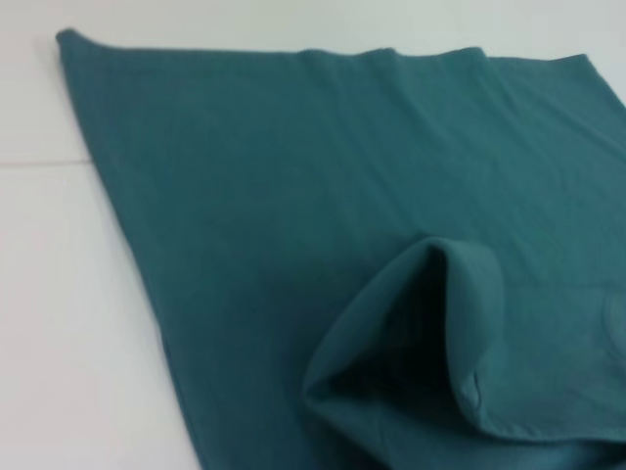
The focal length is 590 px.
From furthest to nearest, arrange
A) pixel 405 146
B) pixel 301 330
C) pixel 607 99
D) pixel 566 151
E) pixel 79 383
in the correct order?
pixel 607 99
pixel 566 151
pixel 405 146
pixel 301 330
pixel 79 383

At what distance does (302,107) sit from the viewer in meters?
0.401

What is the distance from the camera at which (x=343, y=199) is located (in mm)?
357

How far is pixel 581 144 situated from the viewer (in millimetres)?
497

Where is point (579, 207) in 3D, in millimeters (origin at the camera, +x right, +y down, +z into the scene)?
(198, -23, 437)

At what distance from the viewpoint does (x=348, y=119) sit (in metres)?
0.409

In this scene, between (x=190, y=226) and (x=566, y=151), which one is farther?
(x=566, y=151)

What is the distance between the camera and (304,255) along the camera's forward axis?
0.318 m

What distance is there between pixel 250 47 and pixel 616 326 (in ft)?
0.992

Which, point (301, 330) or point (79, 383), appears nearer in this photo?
point (79, 383)

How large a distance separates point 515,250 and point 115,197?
0.245 m

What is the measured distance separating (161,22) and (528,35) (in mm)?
385

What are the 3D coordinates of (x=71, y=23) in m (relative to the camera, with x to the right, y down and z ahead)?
(-0.146, -0.135, 0.375)

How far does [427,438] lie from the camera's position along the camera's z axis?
0.905ft

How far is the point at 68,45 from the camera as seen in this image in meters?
0.360

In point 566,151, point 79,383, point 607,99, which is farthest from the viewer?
point 607,99

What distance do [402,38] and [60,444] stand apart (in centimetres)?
41.8

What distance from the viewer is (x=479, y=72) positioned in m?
0.517

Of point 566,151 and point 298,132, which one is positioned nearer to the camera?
point 298,132

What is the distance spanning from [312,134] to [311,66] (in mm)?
77

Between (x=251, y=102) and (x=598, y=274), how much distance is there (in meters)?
0.252

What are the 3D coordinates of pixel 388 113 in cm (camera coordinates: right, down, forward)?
(5.9, -9.1, 43.2)

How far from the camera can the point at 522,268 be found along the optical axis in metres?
0.374
